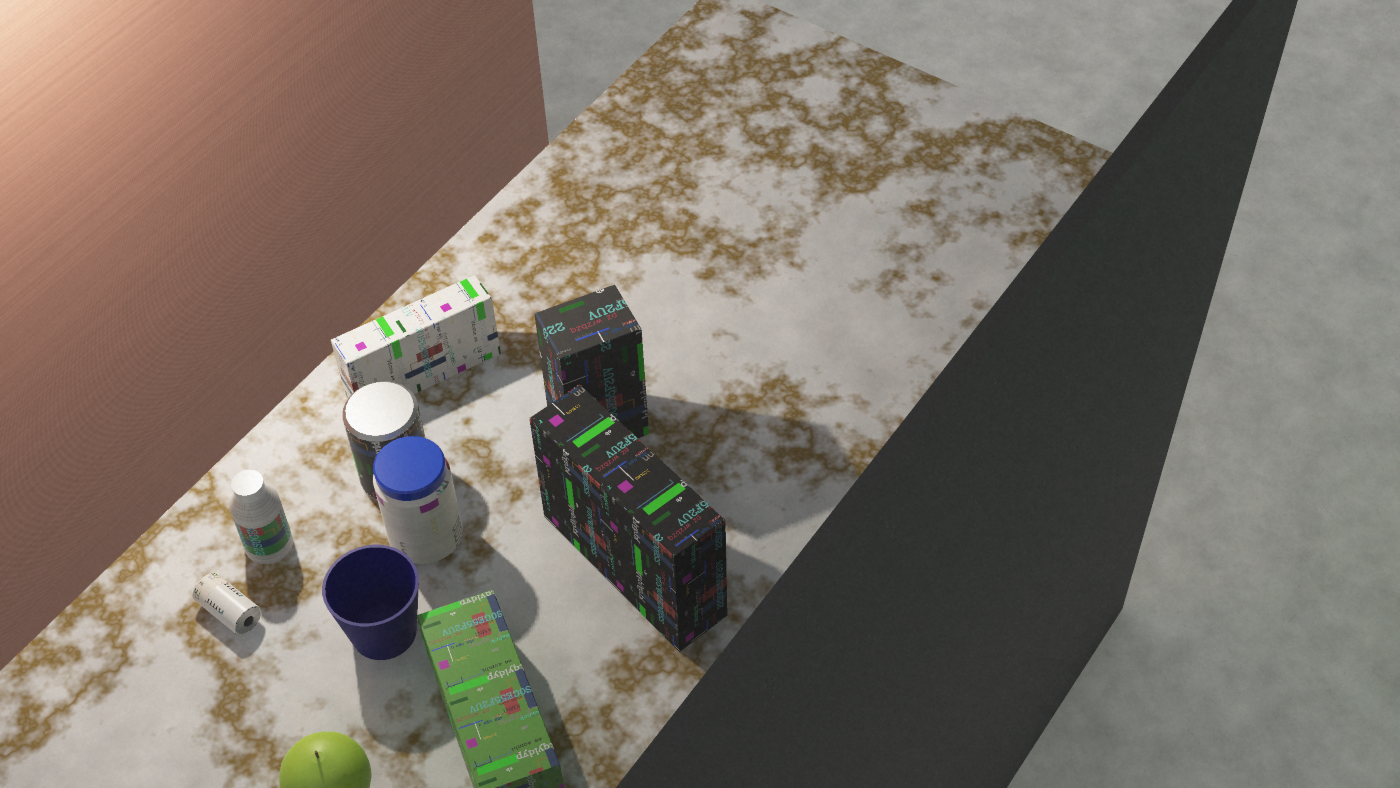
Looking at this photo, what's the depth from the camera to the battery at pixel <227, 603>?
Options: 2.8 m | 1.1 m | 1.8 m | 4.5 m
1.8 m
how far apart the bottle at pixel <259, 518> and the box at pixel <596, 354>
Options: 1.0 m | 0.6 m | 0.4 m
0.4 m
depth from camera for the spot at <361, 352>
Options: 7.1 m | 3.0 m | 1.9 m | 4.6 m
1.9 m
